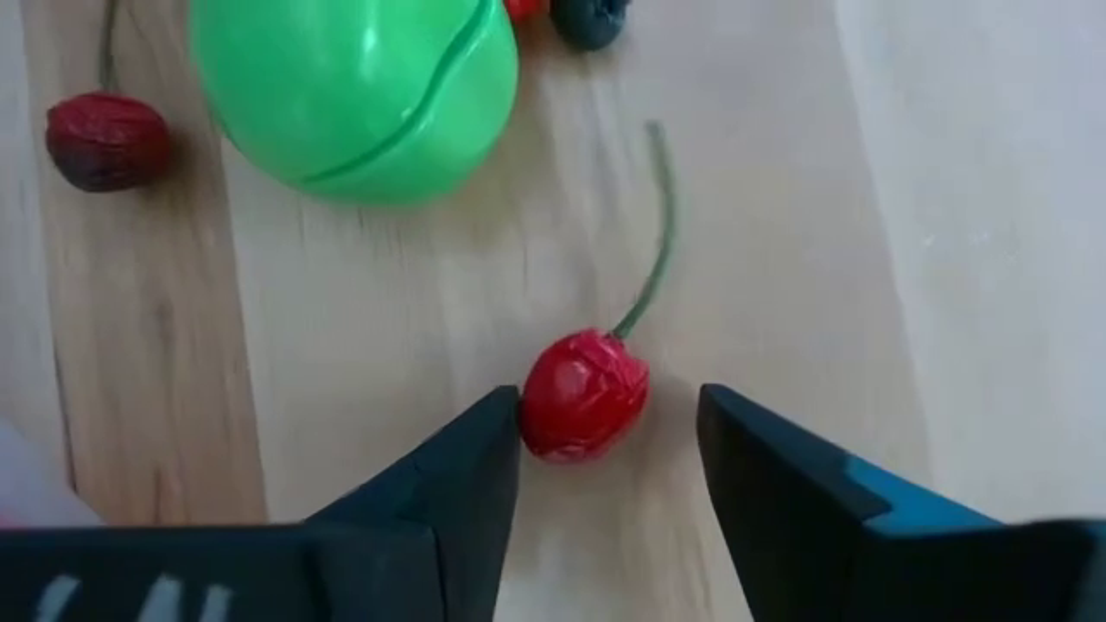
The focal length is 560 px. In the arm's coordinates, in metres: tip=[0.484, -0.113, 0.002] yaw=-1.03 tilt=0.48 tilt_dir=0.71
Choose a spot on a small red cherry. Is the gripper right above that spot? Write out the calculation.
Small red cherry: pixel (584, 396)
Where the gripper would land: (614, 408)
Gap right in the picture ≈ -0.004 m
Gap up in the picture ≈ 0.003 m
Picture right, in the arm's axes = (cos(yaw), sin(yaw)) = (cos(-1.03), sin(-1.03)) = (0.515, -0.857)
Picture up, in the arm's axes = (-sin(yaw), cos(yaw)) = (0.857, 0.515)
Move = gap right * picture right + gap up * picture up = -0.004 * (0.515, -0.857) + 0.003 * (0.857, 0.515) = (0.001, 0.005) m
Target = tip + move = (0.484, -0.113) + (0.001, 0.005) = (0.485, -0.108) m
Distance to move = sqrt(0.001^2 + 0.005^2) = 0.005 m
Lined up (within 0.02 m)? 0.005 < 0.02, so yes
